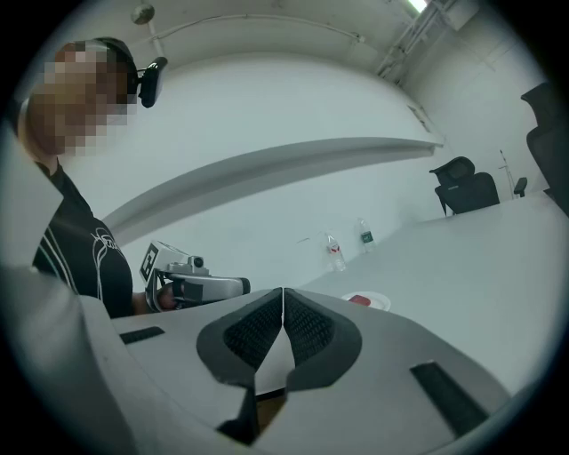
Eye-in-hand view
What's the range from the camera to pixel 348,259 in meters?
0.772
How long would a straight line from pixel 325,194 to pixel 403,164 be in meters?
1.070
Now determine: pixel 320,288 or pixel 403,164, which is farther from the camera?
pixel 403,164
Pixel 199,225 vs pixel 325,194: is the first one farther from the camera? True or false?
false
How far into the scene is pixel 293,141, counting from the camera in meters?
0.659
If I'm looking through this camera, how far away is pixel 290,102 in meters?
0.715
